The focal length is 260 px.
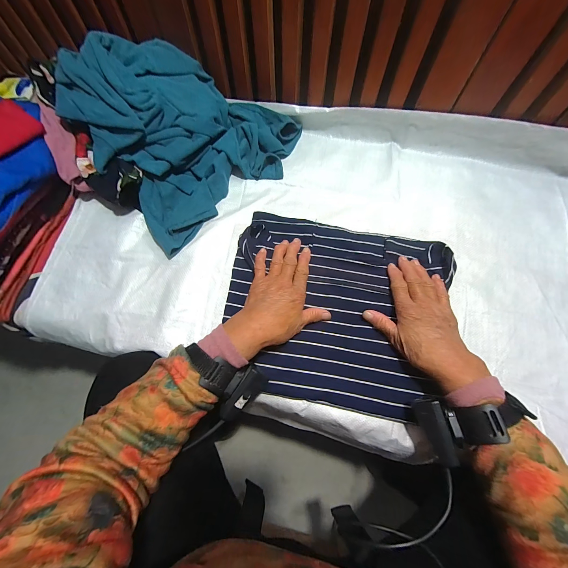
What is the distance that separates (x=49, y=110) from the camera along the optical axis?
15.93 inches

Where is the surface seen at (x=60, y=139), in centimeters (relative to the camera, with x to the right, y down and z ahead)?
(-35.2, -22.8, 40.9)

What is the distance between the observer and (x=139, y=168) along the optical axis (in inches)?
16.21

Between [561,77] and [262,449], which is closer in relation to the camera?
[561,77]

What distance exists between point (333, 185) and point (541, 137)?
0.324 m

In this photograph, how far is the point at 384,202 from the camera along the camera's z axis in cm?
44.7

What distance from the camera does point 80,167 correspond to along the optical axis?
16.30 inches

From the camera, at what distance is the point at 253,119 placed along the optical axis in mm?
484

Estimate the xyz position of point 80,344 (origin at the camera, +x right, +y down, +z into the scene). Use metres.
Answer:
(-0.314, 0.093, 0.400)

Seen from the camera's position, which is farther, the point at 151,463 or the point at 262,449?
the point at 262,449

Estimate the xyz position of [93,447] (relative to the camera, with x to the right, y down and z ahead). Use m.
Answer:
(-0.179, 0.153, 0.244)

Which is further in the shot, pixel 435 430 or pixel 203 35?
pixel 203 35

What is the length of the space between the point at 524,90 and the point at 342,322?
42.0 centimetres

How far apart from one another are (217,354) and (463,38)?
508mm

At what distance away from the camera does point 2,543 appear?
0.166 m

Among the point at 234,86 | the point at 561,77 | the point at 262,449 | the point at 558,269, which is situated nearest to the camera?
the point at 561,77

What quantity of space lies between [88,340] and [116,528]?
0.906 ft

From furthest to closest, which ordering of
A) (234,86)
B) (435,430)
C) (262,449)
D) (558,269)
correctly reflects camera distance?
(262,449)
(234,86)
(558,269)
(435,430)

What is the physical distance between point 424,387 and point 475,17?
1.541 feet

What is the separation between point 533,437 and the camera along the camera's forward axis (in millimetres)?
255

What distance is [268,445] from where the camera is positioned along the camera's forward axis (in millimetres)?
698

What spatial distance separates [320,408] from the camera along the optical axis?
35.6 cm

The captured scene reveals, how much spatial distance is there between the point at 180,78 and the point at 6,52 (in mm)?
439
